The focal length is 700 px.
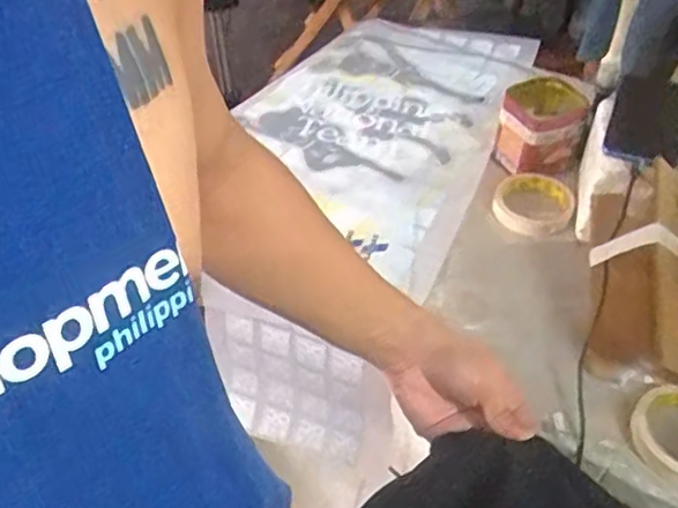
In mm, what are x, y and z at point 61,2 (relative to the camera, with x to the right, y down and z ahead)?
(-80, -73, 202)

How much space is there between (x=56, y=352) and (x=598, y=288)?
0.625 m

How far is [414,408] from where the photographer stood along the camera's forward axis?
0.554 m

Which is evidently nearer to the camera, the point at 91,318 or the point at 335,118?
the point at 91,318

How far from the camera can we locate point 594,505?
18.66 inches

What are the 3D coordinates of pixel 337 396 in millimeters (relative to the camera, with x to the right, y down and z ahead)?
(-1, 154, 753)

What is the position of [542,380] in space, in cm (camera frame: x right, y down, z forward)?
(19.5, 12.1, 66.9)

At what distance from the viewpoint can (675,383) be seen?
0.656m

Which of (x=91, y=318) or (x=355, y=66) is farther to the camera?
(x=355, y=66)

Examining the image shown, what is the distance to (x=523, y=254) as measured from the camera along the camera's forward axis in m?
0.809

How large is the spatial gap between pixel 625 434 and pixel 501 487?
0.214 m

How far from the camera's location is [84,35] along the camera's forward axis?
20.6cm

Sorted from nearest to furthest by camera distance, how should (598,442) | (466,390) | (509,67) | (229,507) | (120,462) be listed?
(120,462)
(229,507)
(466,390)
(598,442)
(509,67)

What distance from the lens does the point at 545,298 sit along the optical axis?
2.480 feet

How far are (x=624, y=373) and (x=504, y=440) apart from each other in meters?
0.223

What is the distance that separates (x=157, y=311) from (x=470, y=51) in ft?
3.357

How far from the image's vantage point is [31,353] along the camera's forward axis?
20.4 cm

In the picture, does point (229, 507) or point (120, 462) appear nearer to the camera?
point (120, 462)

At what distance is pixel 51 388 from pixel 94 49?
0.104 m

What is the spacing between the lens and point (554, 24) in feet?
8.549

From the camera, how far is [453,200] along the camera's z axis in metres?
0.878

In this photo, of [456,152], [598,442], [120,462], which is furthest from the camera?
[456,152]

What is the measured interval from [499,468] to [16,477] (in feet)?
1.170
